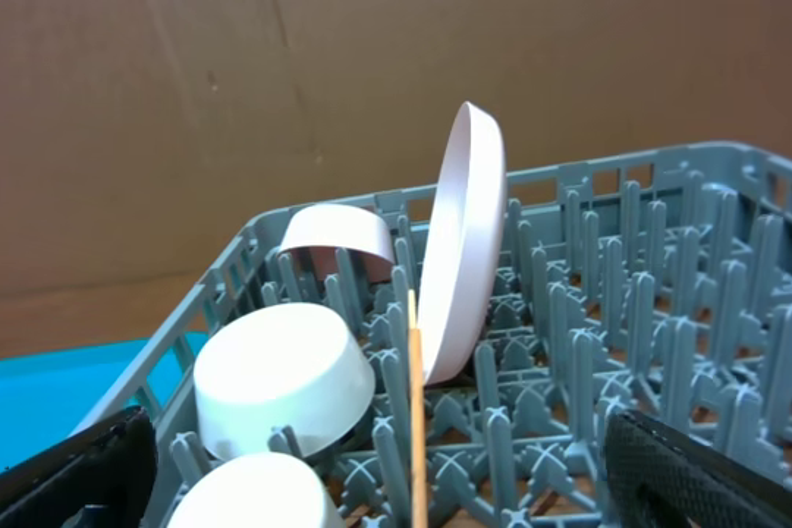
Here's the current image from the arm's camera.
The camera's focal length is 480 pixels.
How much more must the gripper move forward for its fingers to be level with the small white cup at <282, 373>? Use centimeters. Looks like 15.0 centimeters.
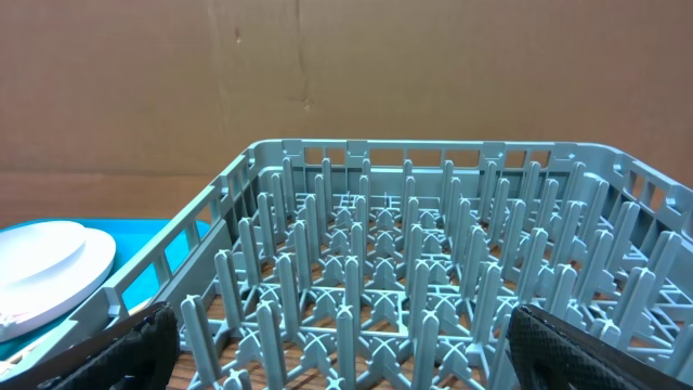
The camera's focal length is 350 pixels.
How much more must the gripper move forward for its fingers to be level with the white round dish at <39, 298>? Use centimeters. Looks like 18.0 centimeters.
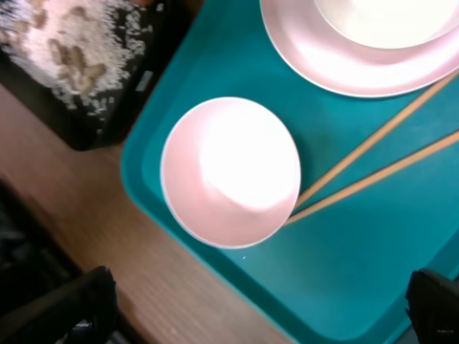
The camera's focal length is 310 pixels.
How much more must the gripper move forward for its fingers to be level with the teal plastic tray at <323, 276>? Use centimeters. Looks like 14.0 centimeters.
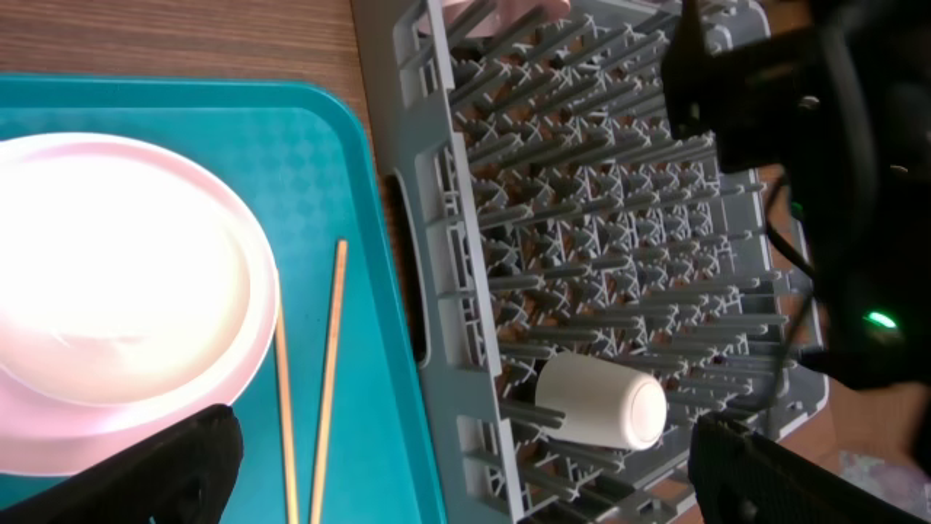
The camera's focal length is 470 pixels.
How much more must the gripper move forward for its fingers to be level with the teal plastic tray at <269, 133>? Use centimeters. Looks like 27.5 centimeters.
